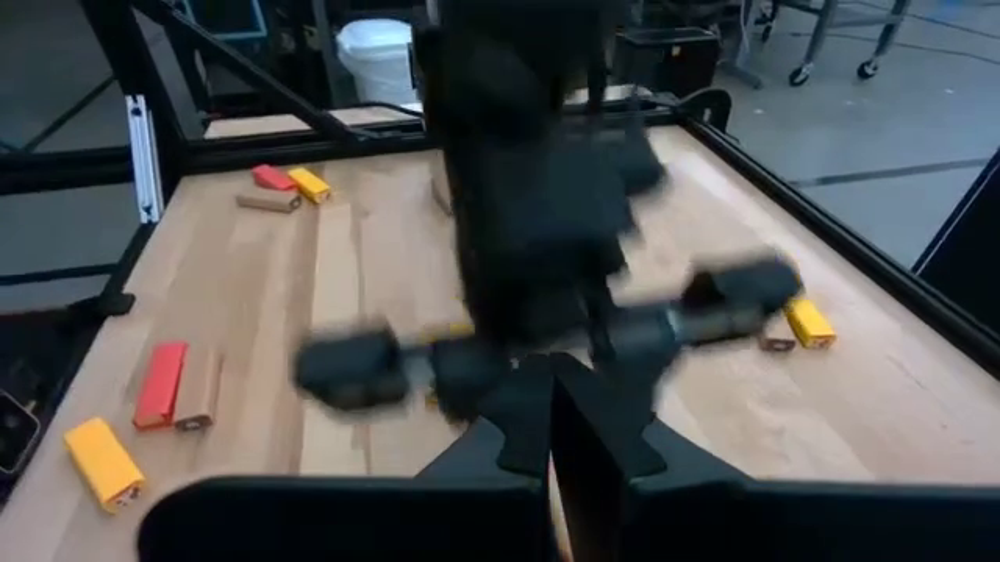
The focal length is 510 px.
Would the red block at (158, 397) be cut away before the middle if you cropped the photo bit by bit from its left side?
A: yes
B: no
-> A
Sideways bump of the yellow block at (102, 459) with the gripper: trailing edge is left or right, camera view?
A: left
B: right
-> B
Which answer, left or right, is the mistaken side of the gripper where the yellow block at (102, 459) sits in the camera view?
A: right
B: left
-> A
